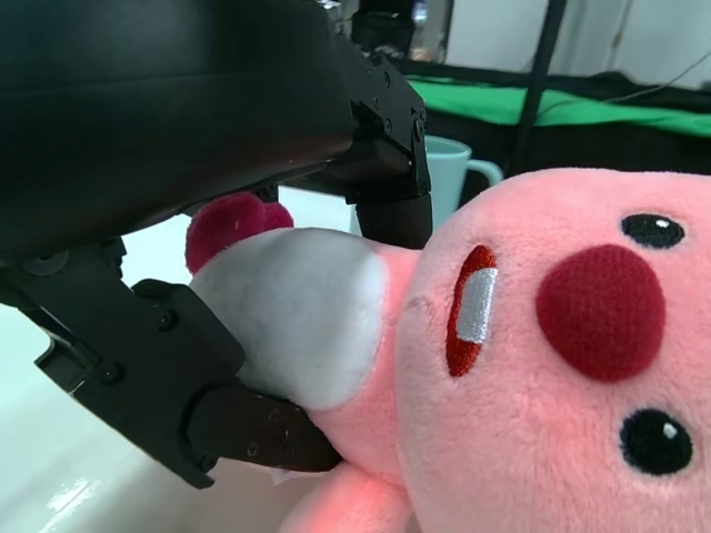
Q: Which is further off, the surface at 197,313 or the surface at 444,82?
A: surface at 444,82
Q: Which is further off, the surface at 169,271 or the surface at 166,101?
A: surface at 169,271
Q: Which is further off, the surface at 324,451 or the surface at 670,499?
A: surface at 324,451
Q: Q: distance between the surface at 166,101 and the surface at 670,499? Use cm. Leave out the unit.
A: 9.0
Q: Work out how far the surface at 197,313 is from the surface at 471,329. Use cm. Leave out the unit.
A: 5.5
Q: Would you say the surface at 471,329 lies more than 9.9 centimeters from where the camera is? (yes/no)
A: No
